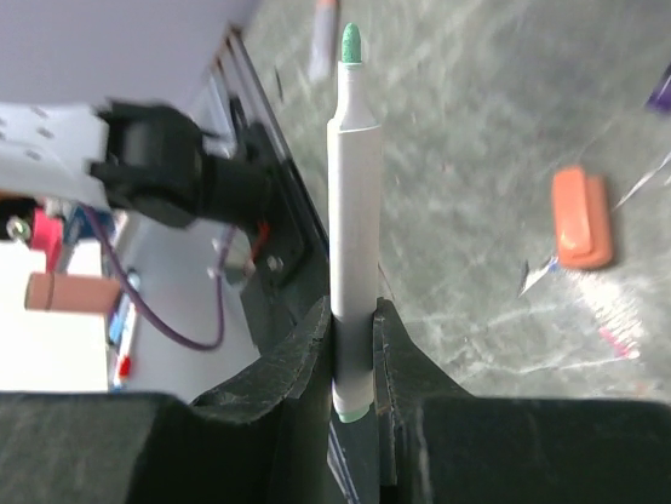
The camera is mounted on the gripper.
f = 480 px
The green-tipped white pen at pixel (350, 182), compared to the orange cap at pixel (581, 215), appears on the left side in the image.
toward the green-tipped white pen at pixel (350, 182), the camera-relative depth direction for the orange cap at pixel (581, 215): closer
